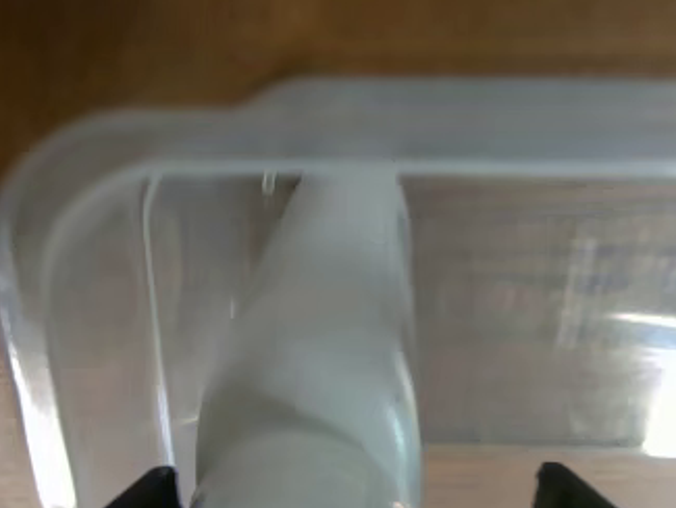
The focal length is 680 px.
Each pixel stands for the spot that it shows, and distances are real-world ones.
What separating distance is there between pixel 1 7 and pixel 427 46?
10.4cm

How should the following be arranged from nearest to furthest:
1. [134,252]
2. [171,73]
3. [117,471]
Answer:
[171,73], [134,252], [117,471]

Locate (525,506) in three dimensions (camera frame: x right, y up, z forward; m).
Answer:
(0.061, -0.083, 0.217)

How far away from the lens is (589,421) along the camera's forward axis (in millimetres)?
203

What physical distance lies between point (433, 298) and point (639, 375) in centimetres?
6.7

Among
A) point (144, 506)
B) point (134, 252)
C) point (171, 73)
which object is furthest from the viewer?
point (134, 252)

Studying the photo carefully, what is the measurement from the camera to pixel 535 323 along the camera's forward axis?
0.19 metres

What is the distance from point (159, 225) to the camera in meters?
0.19

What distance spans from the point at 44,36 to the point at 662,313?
0.18 m

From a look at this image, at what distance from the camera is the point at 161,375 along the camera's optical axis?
0.674ft

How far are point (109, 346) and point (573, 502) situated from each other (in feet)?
0.52

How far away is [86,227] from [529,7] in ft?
0.42

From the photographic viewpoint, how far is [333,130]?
174mm

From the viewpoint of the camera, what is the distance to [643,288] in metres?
0.18

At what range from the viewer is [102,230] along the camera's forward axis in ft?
0.62

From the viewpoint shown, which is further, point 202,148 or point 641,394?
point 641,394

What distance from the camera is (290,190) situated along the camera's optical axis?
18.0cm

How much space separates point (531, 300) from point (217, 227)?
0.09m

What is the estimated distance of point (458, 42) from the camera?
6.44 inches

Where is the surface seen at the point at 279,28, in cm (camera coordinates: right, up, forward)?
(-1.4, 5.4, 16.4)

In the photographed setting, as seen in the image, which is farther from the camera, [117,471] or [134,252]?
[117,471]

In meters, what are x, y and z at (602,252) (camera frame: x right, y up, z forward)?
(0.072, 0.000, 0.181)

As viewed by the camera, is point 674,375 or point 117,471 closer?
point 674,375
